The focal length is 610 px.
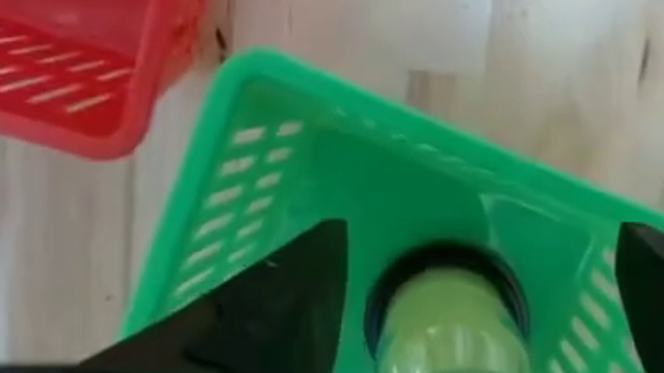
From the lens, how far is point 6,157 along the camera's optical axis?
18.7 centimetres

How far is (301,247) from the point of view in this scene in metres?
0.095

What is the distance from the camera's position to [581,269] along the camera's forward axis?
168mm

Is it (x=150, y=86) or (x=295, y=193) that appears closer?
(x=150, y=86)

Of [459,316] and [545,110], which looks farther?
[545,110]

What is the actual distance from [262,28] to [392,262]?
0.075 metres

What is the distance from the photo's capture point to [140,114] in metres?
0.120

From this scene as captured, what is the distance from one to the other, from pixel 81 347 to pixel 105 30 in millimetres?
94

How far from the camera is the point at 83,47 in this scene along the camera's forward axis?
0.173 meters

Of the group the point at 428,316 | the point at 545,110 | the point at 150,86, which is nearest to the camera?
the point at 150,86

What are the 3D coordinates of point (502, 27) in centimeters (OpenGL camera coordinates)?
(4.7, 4.4, -16.0)

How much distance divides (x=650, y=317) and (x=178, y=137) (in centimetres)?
13.4

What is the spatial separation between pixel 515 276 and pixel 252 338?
0.116 m

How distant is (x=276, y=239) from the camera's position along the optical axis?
0.179 metres

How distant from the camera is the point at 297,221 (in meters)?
0.177

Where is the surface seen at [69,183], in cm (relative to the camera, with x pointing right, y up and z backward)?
(-7.3, 0.1, -18.6)

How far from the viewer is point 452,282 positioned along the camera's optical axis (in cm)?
15.4
